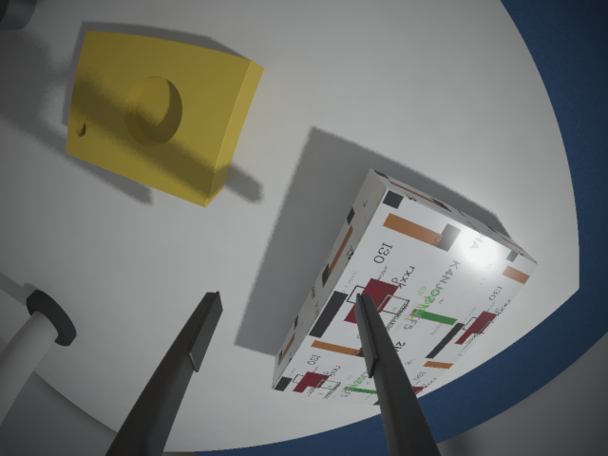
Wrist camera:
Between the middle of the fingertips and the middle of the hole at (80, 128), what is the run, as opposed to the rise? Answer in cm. ~15.6 cm
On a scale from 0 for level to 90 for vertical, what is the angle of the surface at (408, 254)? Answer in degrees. ~0°
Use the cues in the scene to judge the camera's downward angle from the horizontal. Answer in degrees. ~63°
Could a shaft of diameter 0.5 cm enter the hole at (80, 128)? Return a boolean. true
